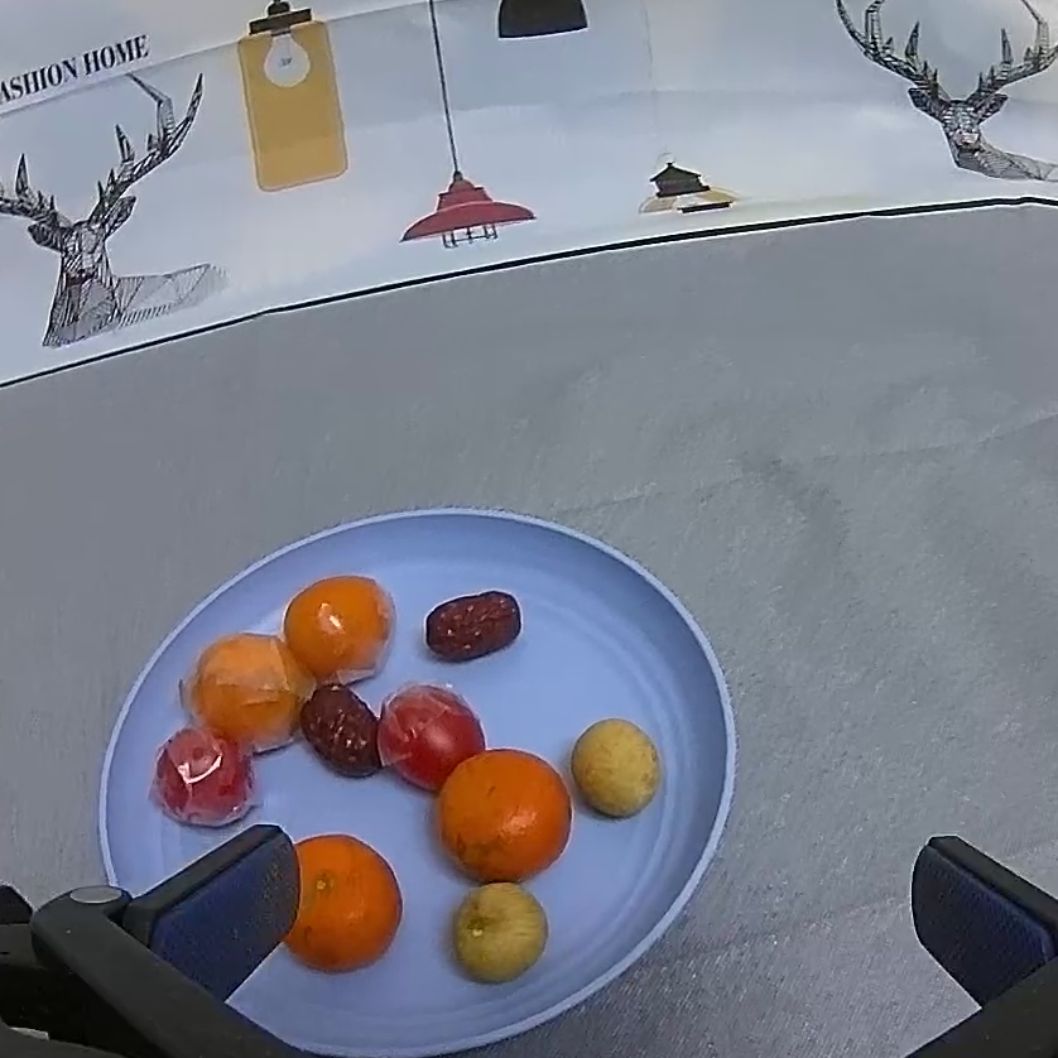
Which is narrower in reality: the small yellow speckled round fruit at [612, 759] or the smooth orange fruit at [506, 809]?

the small yellow speckled round fruit

With respect to the blue plate at [605, 644], is the red fruit at [429, 730] on the right or the left as seen in the photo?

left

To land on the blue plate at [605, 644], should the smooth orange fruit at [506, 809] move up or down on screen?

up

If the small yellow speckled round fruit at [612, 759] were picked up and set down at the red fruit at [429, 730], which way would it have moved across the image: left or right?

left

